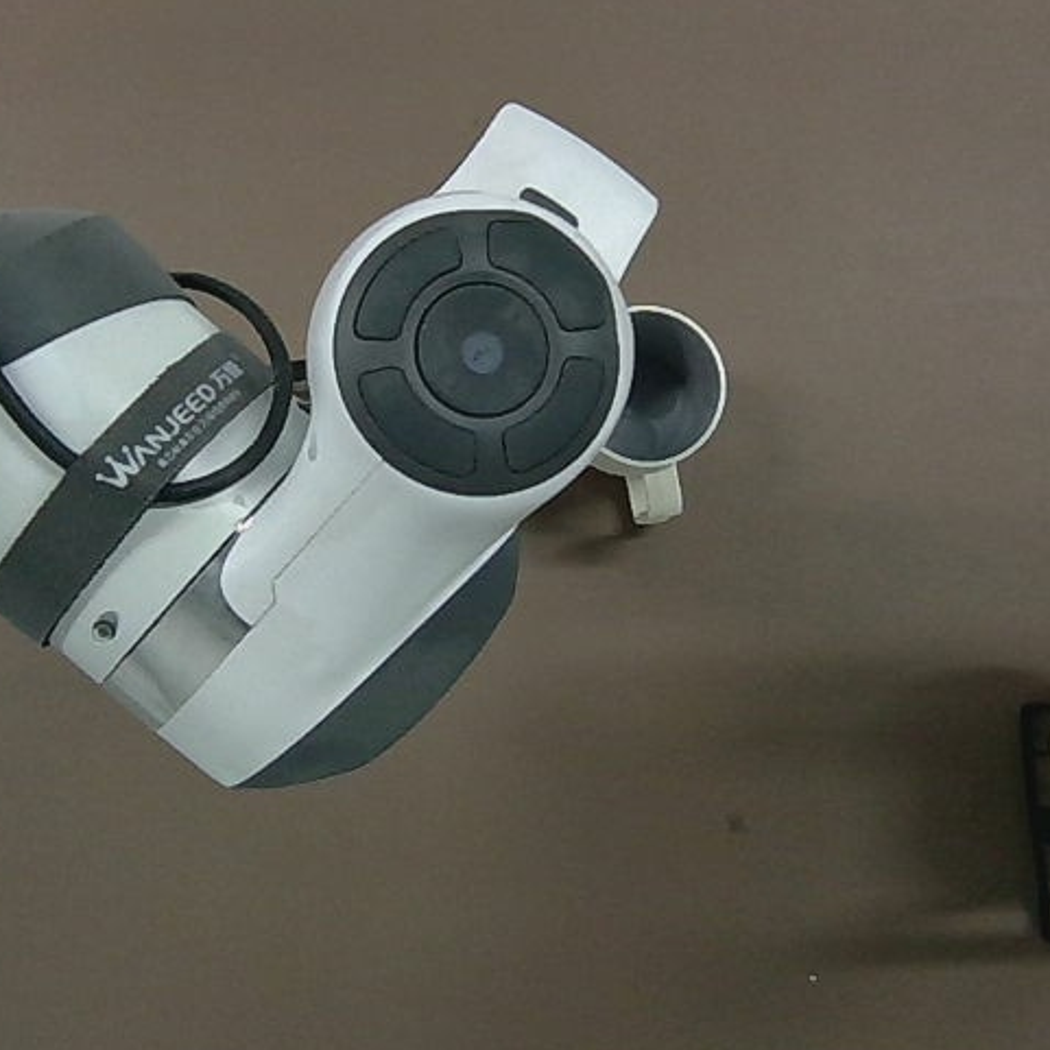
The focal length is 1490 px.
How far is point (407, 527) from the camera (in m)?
0.358
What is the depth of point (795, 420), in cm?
85.6
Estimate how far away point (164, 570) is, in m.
0.376
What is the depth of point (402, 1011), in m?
0.819
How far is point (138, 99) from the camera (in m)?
0.880
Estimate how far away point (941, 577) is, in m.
0.847
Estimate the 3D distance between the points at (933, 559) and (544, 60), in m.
0.367
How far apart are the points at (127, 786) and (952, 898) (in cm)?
46.4
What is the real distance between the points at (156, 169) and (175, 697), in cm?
54.9
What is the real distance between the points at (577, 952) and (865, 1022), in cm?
16.1
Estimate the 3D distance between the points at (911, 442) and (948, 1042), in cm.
33.1
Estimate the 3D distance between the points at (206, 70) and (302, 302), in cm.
15.0
